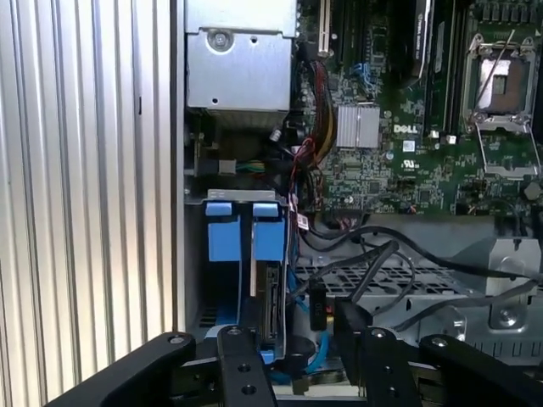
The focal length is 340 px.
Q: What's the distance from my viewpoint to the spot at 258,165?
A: about 291 mm
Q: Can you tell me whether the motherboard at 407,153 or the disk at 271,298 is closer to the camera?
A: the disk
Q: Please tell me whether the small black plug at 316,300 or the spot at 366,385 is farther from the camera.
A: the small black plug at 316,300
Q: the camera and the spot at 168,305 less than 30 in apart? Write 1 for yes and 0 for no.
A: 1
